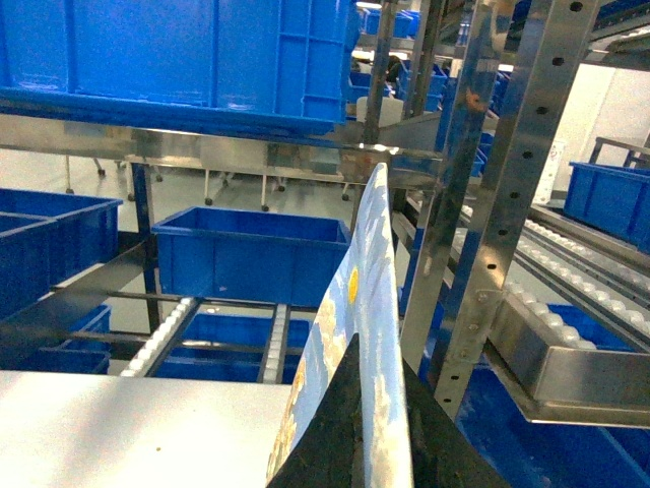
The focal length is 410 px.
[INFO] Euclidean the spot at (517, 292)–the spot at (109, 426) (cm): 60.1
[INFO] the spot at (517, 292) distance to camera (cm): 63.9
[INFO] closest to lens, the spot at (117, 41) or the spot at (146, 198): spot at (117, 41)
[INFO] farther from camera (the spot at (425, 73) vs the spot at (607, 360)): spot at (425, 73)
[INFO] the spot at (428, 173) camera depth (cm): 44.3
[INFO] measured depth of the spot at (109, 426) (cm): 49.0
[INFO] real distance the spot at (146, 198) to the spot at (425, 73) (cm): 85.2
